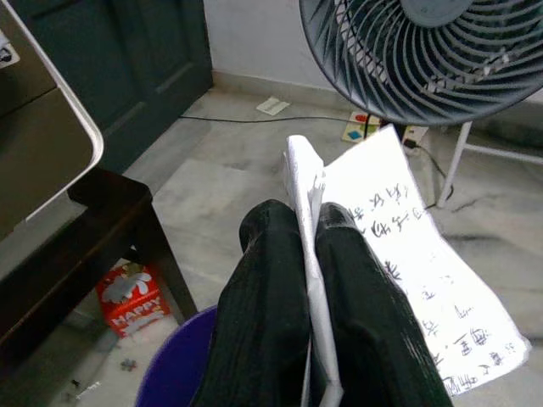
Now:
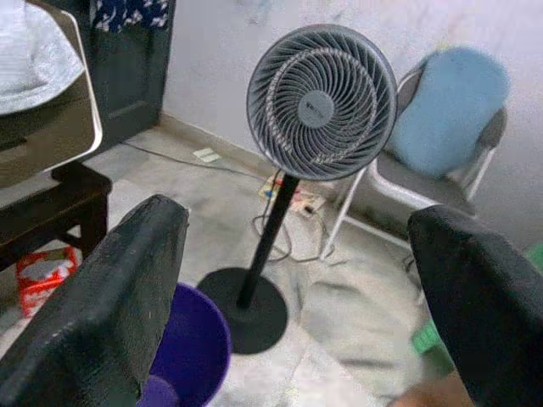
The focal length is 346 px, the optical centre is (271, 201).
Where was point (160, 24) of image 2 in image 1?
out of view
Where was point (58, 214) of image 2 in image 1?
[87, 254]
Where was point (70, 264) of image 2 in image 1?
[148, 277]
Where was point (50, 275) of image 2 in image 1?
[130, 294]
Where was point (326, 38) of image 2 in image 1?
out of view
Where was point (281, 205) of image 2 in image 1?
hidden
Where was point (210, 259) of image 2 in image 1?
hidden
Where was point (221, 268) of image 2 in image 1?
hidden
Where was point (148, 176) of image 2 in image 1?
[214, 148]
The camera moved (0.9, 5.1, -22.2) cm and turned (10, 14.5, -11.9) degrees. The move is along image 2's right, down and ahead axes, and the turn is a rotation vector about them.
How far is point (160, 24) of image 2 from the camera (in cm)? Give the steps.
In image 1: out of view, so can't triangulate
Depth ≈ 123.8 cm
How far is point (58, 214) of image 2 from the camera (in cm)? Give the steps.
In image 1: (87, 254)
Lens distortion: small
Corrected for the turn = (87, 254) rotated by (-10, -14.5, 11.9) degrees = (-73, 276)
Disparity in x = -73 − 58 = -131 px
Pixels from centre = -73 − 271 = -344 px
Depth = (focal length × move right − pixels from centre × move ahead) / disparity = (346 × 0.9 − (-344) × (-22.2)) / (-131) = (311.4 − 7636.8) / (-131) = -7325.4 / (-131) = 55.9 cm
